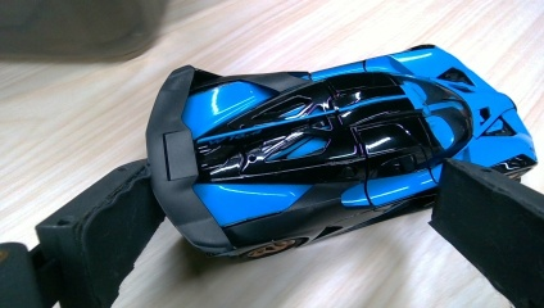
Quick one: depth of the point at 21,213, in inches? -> Approximately 4.3 inches.
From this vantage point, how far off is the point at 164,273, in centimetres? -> The camera is 10.0 centimetres from the point at 164,273.
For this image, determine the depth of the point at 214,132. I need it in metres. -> The point at 214,132 sits about 0.081 metres away.
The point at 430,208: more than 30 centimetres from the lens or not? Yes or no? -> No.
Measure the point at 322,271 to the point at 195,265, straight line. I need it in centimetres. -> My estimate is 4.7 centimetres.
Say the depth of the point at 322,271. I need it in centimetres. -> 10.2 centimetres.
